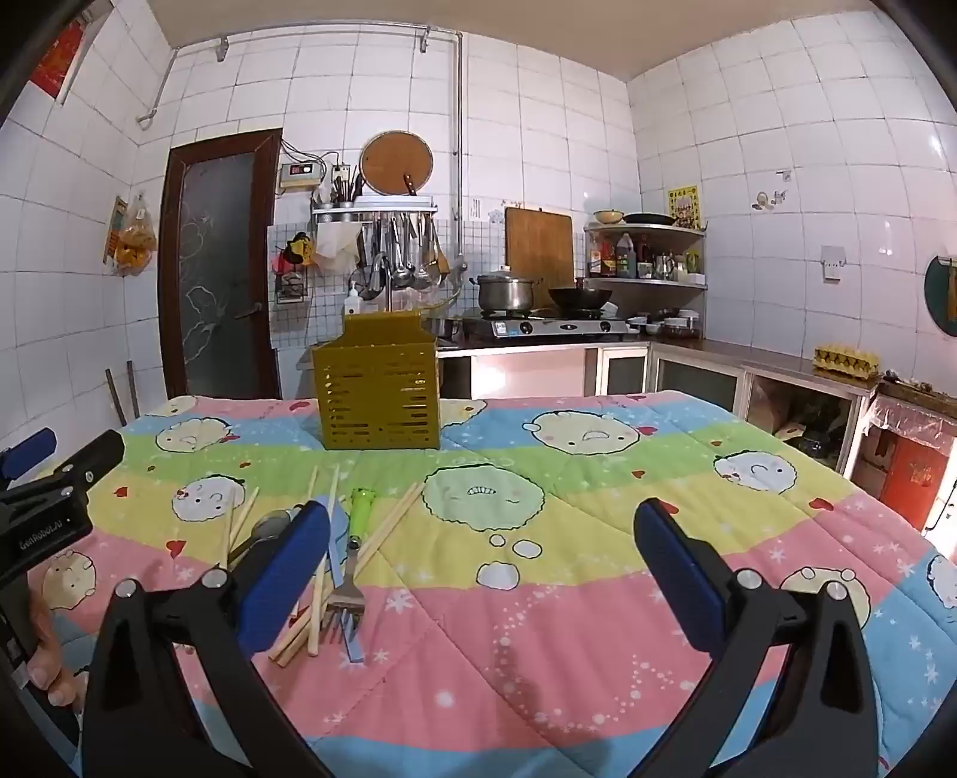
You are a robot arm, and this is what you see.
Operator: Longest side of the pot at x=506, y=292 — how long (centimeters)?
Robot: Around 23.6 cm long.
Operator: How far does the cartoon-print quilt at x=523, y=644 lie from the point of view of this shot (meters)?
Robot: Around 0.169 m.
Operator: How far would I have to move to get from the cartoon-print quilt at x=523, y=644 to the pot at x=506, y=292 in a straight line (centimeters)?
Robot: About 146.8 cm, straight-line.
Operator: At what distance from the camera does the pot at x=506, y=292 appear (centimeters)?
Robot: Its depth is about 152.2 cm.
